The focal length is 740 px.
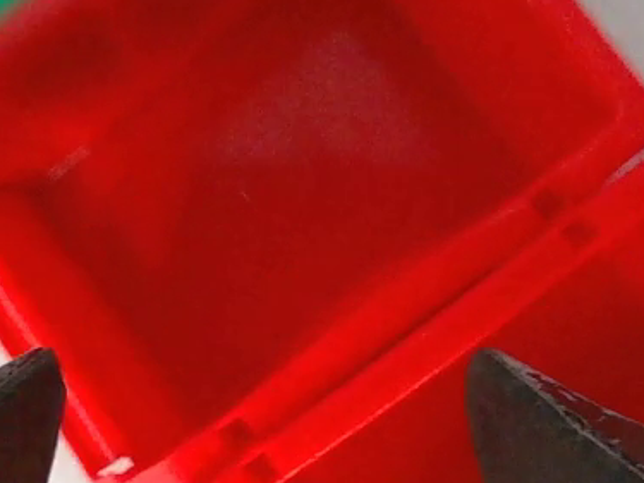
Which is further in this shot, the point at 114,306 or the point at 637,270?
the point at 114,306

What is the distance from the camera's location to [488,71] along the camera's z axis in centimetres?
21.8

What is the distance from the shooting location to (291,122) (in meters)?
0.25

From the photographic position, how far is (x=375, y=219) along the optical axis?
0.797ft

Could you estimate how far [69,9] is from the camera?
0.18 meters

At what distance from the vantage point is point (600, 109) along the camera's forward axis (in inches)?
6.83

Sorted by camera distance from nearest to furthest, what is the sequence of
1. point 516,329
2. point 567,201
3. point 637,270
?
point 567,201 → point 637,270 → point 516,329

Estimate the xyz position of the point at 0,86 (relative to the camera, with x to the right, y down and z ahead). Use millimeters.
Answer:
(-84, -40, 189)

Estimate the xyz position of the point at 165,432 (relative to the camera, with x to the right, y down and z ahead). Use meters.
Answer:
(-0.047, 0.058, 0.218)

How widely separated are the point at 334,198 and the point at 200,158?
4.7cm

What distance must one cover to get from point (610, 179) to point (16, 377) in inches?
5.11

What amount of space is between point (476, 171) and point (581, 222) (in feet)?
0.27

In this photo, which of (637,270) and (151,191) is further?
(151,191)

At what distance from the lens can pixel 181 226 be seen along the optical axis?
0.805 ft

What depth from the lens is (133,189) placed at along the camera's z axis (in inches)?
9.71

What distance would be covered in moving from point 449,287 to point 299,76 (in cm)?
11.0

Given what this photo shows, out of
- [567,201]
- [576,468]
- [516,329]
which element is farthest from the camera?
[516,329]

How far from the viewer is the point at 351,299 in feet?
0.79

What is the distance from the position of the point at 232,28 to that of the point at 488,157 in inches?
3.63

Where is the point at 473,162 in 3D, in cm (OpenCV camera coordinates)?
(4.8, -2.5, 24.4)

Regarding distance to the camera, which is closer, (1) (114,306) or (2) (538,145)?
(2) (538,145)

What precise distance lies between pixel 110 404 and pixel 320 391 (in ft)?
0.23

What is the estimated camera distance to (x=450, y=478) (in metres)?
0.24
